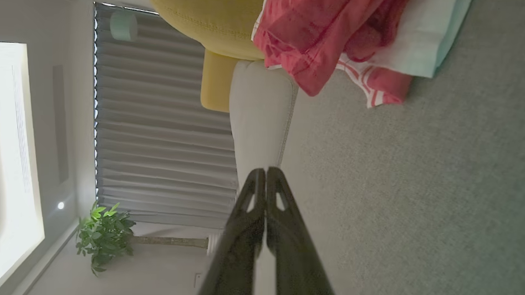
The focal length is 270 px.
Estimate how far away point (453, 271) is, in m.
0.134
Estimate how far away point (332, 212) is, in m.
0.245
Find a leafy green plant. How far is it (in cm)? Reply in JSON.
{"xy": [103, 228], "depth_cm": 338.4}
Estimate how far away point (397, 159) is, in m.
0.177
